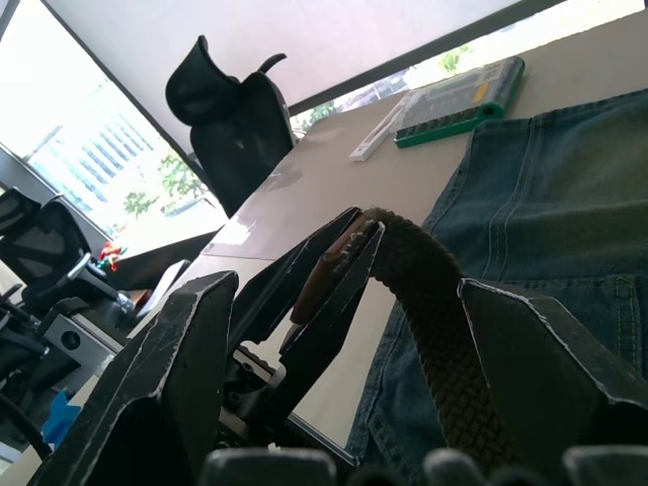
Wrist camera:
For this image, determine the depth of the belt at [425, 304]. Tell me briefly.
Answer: About 5.3 in from the camera.
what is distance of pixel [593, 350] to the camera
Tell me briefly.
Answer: Maybe 2.6 in.
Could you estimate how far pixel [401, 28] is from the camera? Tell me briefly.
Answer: Pixel [401, 28] sits about 30.7 in away.
